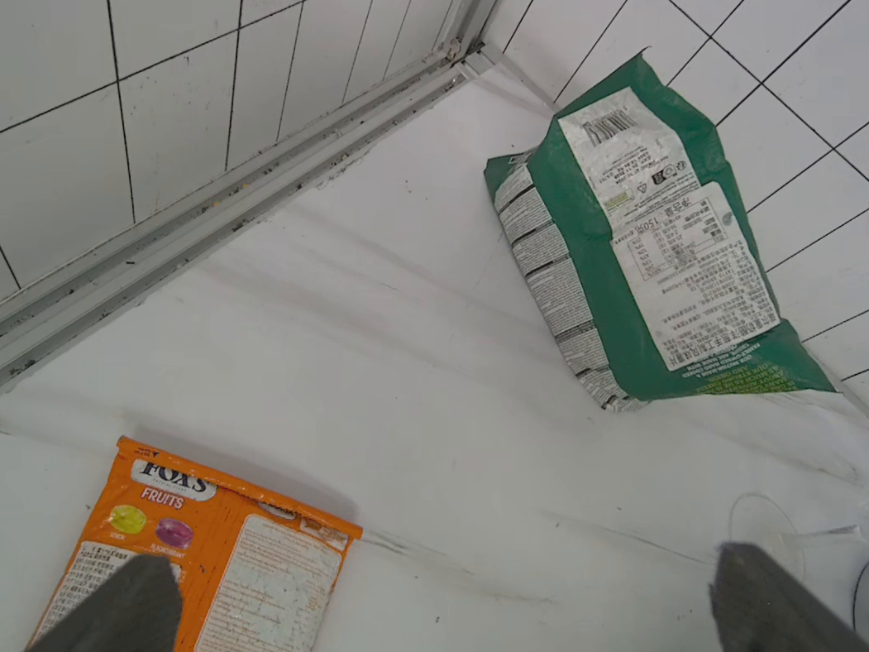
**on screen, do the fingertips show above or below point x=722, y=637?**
Above.

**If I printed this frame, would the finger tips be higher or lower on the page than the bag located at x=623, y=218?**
Lower.

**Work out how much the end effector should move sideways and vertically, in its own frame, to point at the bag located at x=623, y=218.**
Right: 5.4 inches, down: 2.4 inches.

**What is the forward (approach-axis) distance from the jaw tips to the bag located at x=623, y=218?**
Approx. 11.3 inches.

